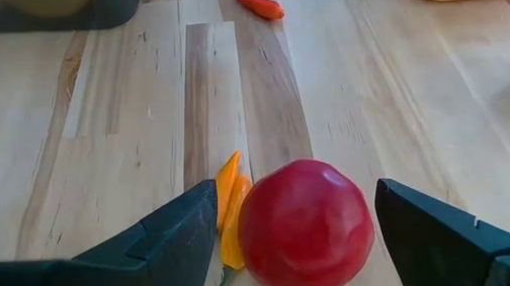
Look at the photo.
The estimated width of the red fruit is 6 cm.
